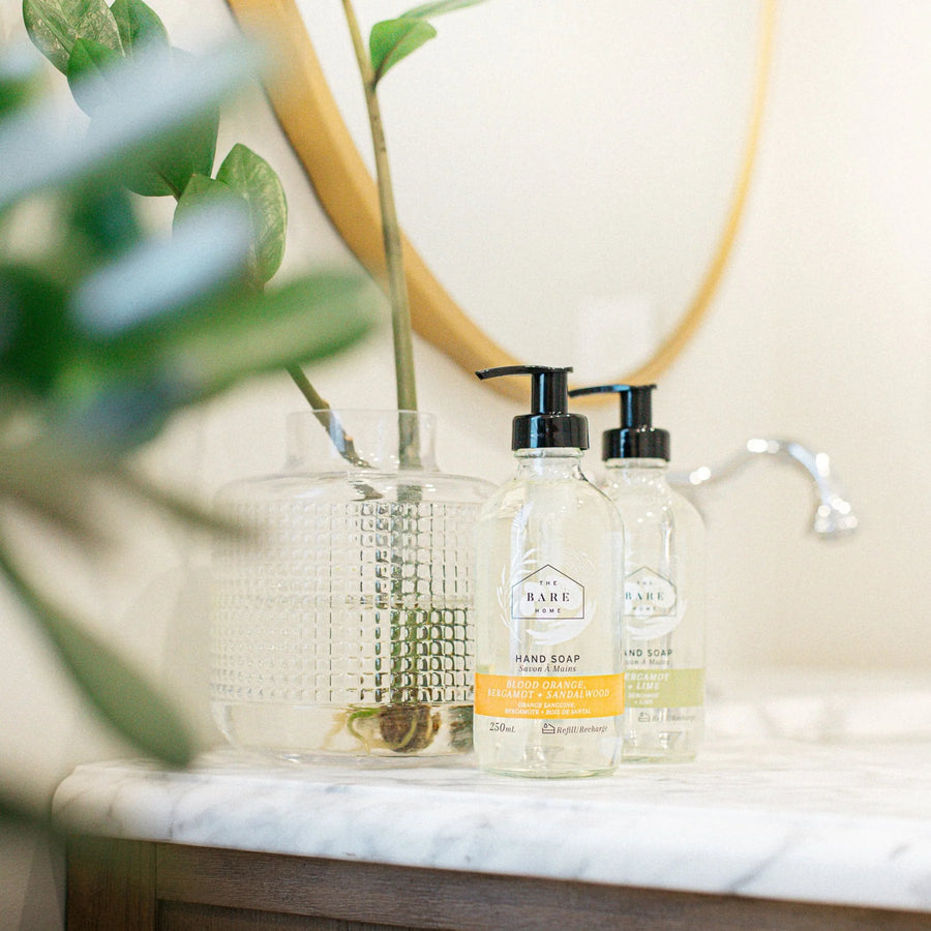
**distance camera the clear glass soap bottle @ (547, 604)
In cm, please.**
77.1

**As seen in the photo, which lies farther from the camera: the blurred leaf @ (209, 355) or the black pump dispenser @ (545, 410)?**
black pump dispenser

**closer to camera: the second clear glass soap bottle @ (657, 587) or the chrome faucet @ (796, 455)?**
second clear glass soap bottle

